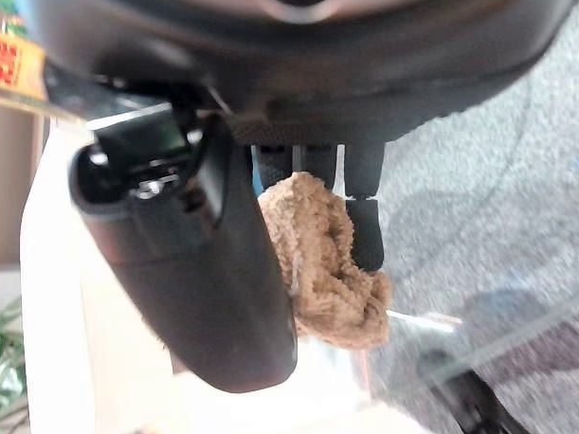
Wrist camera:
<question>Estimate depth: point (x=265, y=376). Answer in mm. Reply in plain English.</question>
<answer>The camera sees point (x=265, y=376) at a depth of 90 mm.</answer>
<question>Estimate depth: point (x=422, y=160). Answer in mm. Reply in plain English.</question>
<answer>Along the camera's viewing axis, point (x=422, y=160) is 479 mm out.</answer>
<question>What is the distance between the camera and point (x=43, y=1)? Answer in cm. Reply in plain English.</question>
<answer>The camera sees point (x=43, y=1) at a depth of 4.3 cm.</answer>
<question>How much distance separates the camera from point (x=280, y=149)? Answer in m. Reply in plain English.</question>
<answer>In this image, the depth of point (x=280, y=149) is roughly 0.119 m.</answer>
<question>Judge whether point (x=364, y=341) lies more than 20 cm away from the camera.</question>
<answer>No.</answer>
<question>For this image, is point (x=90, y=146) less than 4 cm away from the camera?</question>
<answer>No.</answer>
